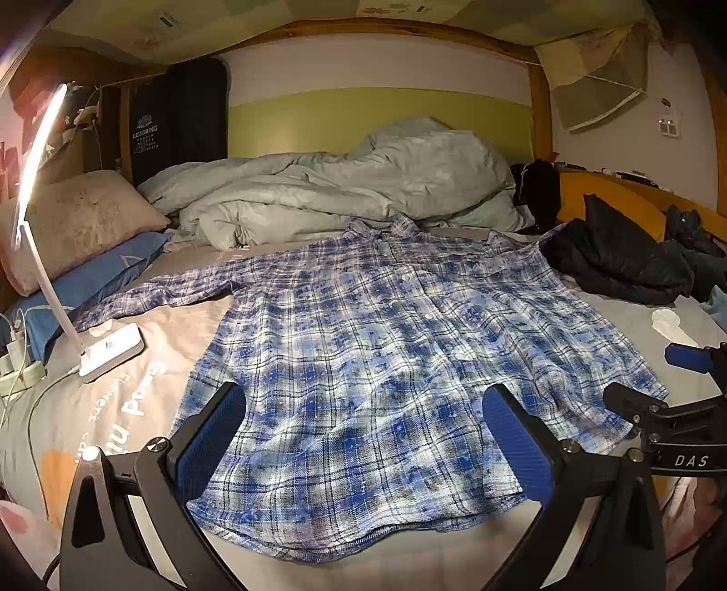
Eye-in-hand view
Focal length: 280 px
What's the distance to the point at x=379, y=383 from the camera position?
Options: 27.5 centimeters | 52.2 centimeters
27.5 centimeters
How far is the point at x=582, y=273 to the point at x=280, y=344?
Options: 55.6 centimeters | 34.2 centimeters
55.6 centimeters
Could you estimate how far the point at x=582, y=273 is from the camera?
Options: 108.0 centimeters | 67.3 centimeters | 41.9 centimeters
41.9 centimeters
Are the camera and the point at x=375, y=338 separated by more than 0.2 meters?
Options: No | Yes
Yes
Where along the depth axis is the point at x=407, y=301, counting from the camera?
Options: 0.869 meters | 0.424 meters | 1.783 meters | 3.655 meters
0.424 meters
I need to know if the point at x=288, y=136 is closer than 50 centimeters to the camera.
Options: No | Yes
No
